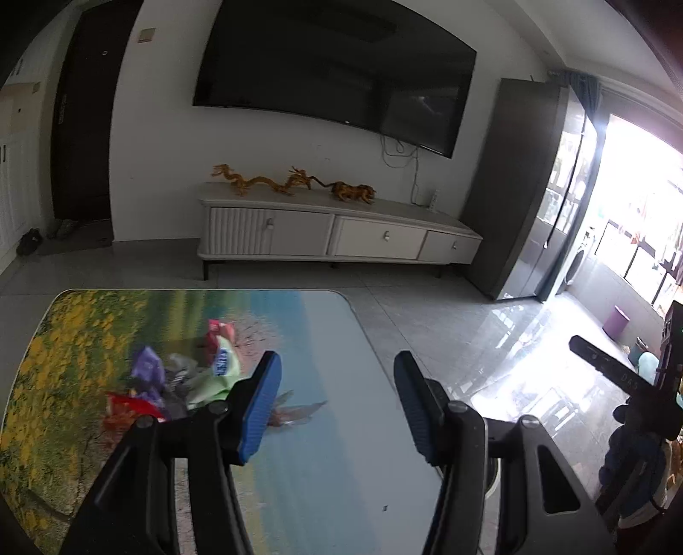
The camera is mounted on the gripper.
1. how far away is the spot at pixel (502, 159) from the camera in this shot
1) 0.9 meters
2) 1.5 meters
2)
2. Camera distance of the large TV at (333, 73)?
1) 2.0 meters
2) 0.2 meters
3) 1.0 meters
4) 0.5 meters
3)
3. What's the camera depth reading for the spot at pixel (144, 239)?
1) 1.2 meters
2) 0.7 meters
1)
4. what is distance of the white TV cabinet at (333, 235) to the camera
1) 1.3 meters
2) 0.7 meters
1)
